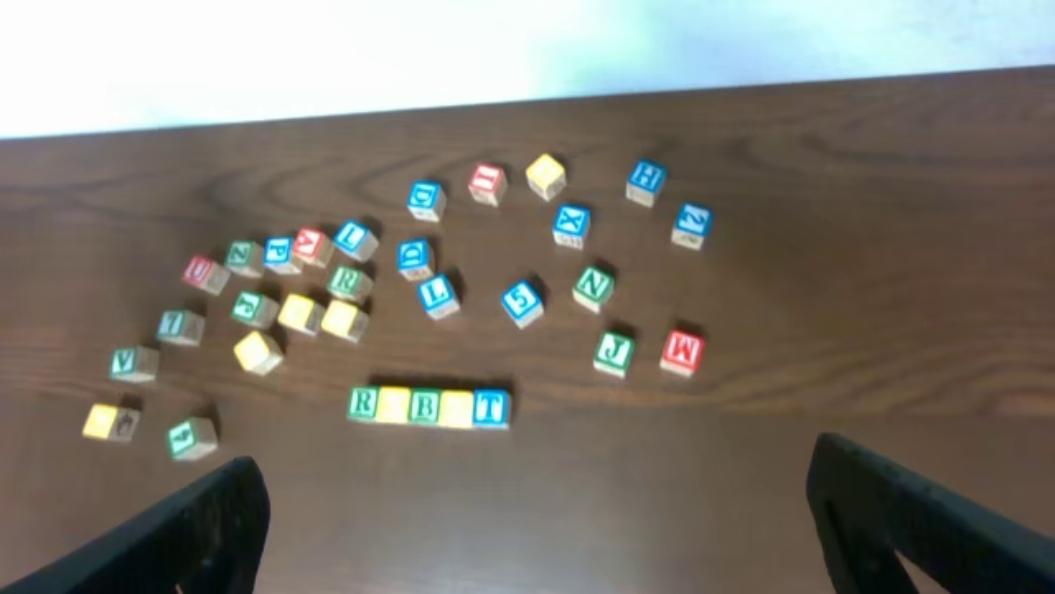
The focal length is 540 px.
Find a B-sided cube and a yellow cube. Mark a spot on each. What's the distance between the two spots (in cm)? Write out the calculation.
B-sided cube: at (689, 231), depth ~ 51.1 cm
Yellow cube: at (455, 398), depth ~ 49.1 cm
Gap across the image ~ 27.0 cm
Depth gap = 51.1 - 49.1 = 2.0 cm
Distance = sqrt(gap across the image**2 + depth gap**2) = sqrt(27.0**2 + 2.0**2) = 27.1 cm
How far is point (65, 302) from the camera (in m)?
0.634
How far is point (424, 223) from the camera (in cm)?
59.1
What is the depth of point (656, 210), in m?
0.554
